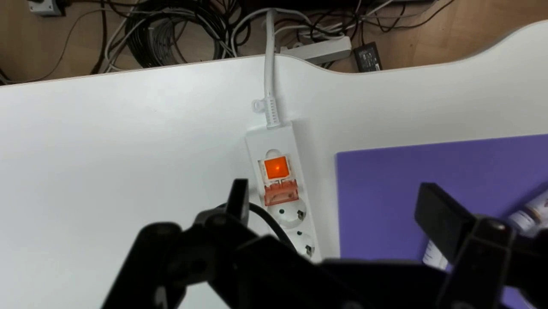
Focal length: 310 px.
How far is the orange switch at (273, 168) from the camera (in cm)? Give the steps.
Physical size: about 2.3 cm
Edges: (265, 170), (288, 166)
Size in the image = sqrt((288 - 265)^2 + (170 - 166)^2) = 23 px
Depth = focal length * physical size / size in the image = 310 * 2.3 / 23 = 31.0 cm
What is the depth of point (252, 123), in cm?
33.8
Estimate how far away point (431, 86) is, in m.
0.327
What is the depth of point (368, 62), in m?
1.009
